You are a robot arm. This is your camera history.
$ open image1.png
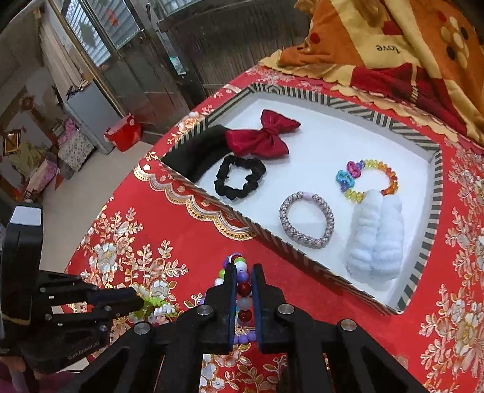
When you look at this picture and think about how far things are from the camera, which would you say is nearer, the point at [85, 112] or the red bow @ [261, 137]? red bow @ [261, 137]
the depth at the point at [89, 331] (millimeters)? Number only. 97
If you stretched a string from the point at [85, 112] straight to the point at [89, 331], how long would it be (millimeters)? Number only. 2752
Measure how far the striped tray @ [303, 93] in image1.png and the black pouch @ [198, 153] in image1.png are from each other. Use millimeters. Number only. 192
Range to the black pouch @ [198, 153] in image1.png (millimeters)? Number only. 260
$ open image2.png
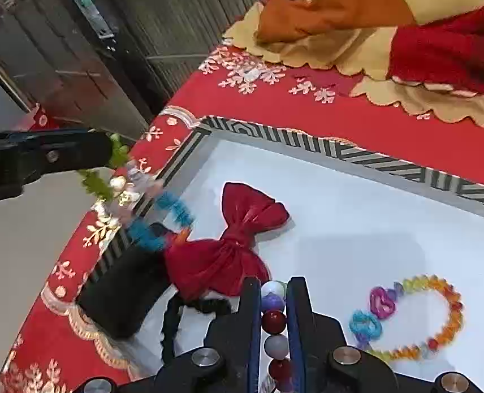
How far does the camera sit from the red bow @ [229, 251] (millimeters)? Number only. 267
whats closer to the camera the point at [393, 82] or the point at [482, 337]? point at [482, 337]
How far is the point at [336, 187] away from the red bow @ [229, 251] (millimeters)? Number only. 104
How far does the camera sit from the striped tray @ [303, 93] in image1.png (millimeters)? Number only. 285
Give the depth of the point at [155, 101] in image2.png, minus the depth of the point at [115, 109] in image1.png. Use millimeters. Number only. -804
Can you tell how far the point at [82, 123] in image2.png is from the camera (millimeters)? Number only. 1924
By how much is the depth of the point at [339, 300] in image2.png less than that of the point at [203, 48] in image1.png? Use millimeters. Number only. 575
